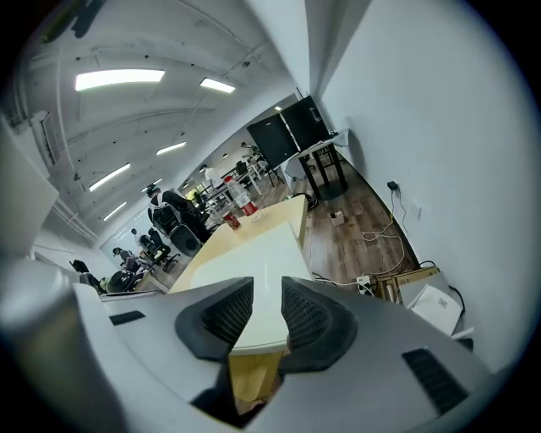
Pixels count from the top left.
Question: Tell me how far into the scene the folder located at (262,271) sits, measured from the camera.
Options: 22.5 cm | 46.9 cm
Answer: 22.5 cm

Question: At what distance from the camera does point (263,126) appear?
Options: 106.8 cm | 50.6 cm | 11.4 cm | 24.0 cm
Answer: 106.8 cm

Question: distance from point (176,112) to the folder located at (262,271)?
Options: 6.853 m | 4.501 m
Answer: 4.501 m

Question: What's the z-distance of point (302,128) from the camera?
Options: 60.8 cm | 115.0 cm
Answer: 115.0 cm

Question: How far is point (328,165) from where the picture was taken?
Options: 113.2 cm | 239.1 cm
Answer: 239.1 cm

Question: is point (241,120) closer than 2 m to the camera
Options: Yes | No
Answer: No

